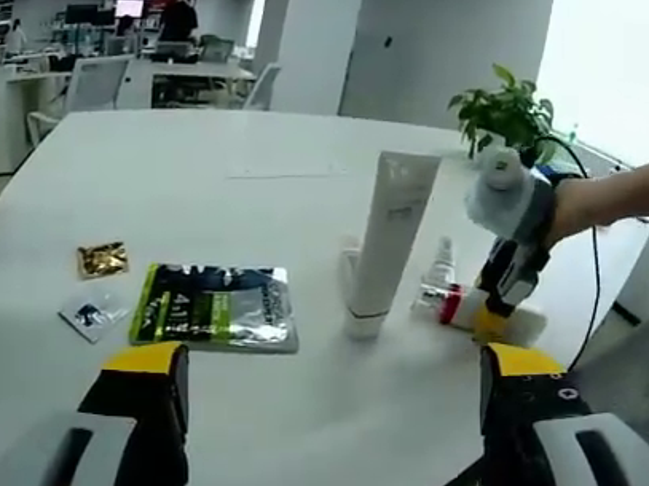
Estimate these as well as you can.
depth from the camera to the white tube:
270 millimetres
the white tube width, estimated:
43 millimetres
